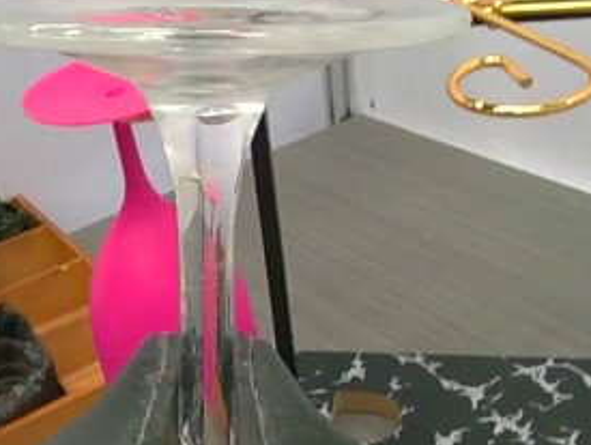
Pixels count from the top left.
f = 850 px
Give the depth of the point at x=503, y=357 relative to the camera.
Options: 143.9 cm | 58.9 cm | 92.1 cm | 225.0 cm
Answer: 58.9 cm
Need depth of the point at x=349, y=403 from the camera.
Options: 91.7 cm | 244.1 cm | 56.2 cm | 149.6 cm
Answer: 56.2 cm
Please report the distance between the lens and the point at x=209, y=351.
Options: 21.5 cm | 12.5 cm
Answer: 12.5 cm
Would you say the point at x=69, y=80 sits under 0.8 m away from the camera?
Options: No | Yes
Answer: Yes
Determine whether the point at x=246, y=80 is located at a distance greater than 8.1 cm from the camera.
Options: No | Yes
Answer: Yes
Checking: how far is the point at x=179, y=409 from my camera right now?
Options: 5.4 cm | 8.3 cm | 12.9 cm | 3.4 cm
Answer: 12.9 cm
